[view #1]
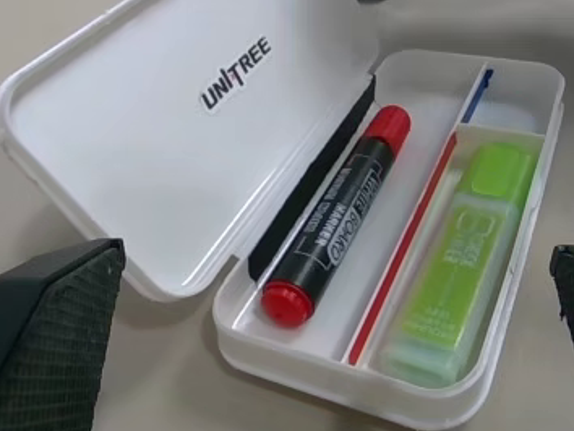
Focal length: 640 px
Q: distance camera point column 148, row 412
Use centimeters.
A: 20.2 centimetres
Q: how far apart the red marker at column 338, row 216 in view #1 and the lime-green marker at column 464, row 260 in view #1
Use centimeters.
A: 5.1 centimetres
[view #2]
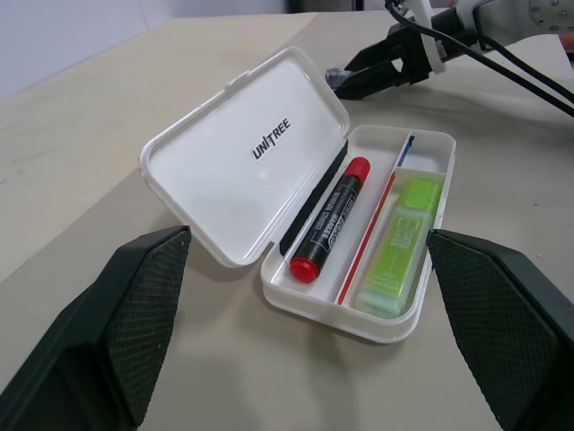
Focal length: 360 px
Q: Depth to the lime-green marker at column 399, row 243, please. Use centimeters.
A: 20.6 centimetres
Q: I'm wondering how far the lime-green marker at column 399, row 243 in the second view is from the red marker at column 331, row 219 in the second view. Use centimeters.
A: 4.5 centimetres
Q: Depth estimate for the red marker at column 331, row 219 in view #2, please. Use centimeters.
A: 22.8 centimetres
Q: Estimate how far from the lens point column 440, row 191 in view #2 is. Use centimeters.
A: 23.9 centimetres
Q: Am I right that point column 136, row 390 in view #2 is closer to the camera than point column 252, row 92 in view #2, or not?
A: Yes
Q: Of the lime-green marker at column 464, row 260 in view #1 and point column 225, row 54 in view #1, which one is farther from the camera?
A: Point column 225, row 54 in view #1
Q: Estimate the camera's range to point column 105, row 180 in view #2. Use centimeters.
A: 34.4 centimetres
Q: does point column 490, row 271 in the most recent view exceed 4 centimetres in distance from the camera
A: Yes
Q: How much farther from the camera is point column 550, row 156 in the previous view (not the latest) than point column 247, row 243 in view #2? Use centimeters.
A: 4.9 centimetres
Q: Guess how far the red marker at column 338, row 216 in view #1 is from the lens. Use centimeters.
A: 23.6 centimetres
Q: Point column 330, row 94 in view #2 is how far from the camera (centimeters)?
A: 28.7 centimetres
